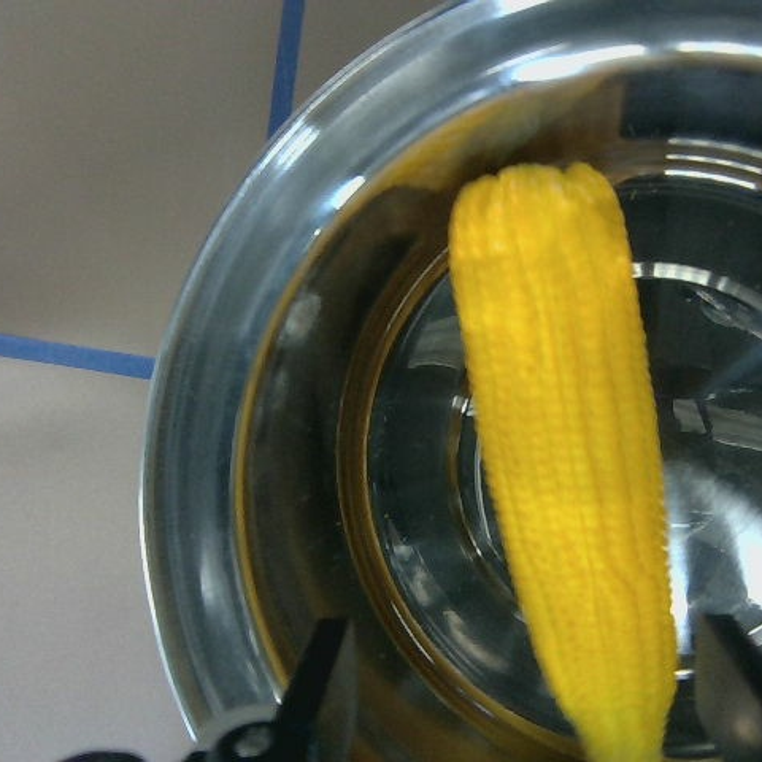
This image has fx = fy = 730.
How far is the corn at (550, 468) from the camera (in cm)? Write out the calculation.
Real size ≈ 5.0 cm
Opposite edges: (489, 479), (658, 451)
Size in the image = √((658 - 489)² + (479 - 451)²) = 171 px
Depth = focal length × real size / size in the image = 730 × 5.0 / 171 = 21.3 cm
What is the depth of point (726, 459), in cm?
24.5
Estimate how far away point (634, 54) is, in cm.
16.5
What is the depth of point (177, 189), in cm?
32.4
